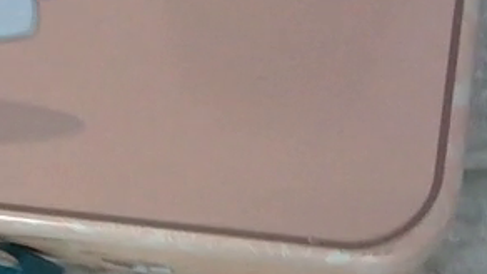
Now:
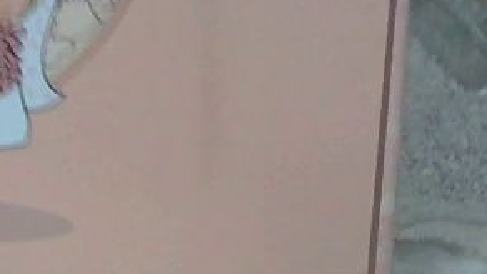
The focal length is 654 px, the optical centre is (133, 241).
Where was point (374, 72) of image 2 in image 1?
out of view
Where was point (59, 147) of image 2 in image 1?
[69, 37]
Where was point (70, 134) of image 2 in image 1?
[83, 21]
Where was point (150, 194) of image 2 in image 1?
[174, 87]
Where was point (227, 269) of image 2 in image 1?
[263, 172]
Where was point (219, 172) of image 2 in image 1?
[256, 61]
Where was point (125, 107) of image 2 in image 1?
out of view
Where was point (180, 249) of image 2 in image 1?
[208, 150]
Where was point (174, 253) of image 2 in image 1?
[200, 154]
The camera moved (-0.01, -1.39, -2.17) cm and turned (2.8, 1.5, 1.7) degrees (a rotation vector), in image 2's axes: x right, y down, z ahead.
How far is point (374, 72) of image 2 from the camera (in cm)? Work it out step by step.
In image 1: out of view, so can't triangulate
Depth ≈ 14.4 cm
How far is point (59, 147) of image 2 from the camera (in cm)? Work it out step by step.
In image 1: (69, 37)
Lens distortion: small
With the camera's turn undone = (69, 37) rotated by (-2.8, -1.5, -1.7) degrees = (47, 73)
Parallax in y = 73 - 147 = -74 px
Pixels from centre = 73 - 241 = -168 px
Depth = (focal length × move down - pixels from centre × move ahead) / parallax = (654 × (-1.39) - (-168) × (-2.17)) / (-74) = (-909.06 - 364.56) / (-74) = -1273.62 / (-74) = 17.2 cm
